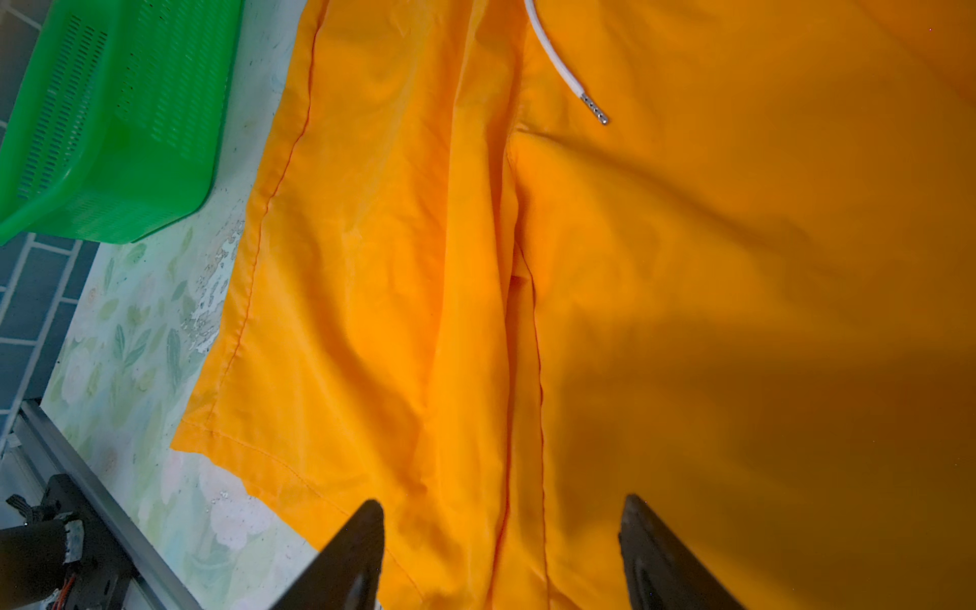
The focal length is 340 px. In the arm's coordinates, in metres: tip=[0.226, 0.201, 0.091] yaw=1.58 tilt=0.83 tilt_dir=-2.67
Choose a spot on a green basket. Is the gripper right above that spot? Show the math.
Green basket: pixel (117, 119)
Going straight down, the gripper lands at: (553, 477)
Error right in the picture ~ -0.348 m
Error up in the picture ~ 0.256 m
Picture right, in the arm's axes = (cos(yaw), sin(yaw)) = (cos(1.58), sin(1.58)) = (-0.009, 1.000)
Picture up, in the arm's axes = (-sin(yaw), cos(yaw)) = (-1.000, -0.009)
Move = error right * picture right + error up * picture up = -0.348 * (-0.009, 1.000) + 0.256 * (-1.000, -0.009) = (-0.253, -0.350) m
New position = tip + move = (0.226, 0.201) + (-0.253, -0.350) = (-0.027, -0.149) m
Length of the move = sqrt((-0.253)**2 + (-0.350)**2) = 0.432 m
Lined up (within 0.02 m)? 0.432 >= 0.02, so no
